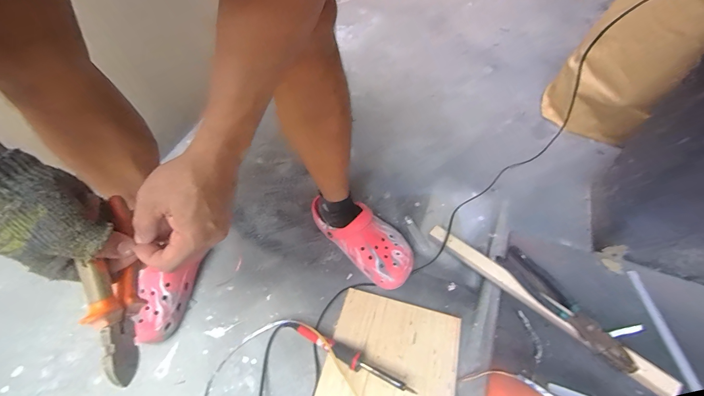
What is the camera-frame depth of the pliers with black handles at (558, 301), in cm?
53.4
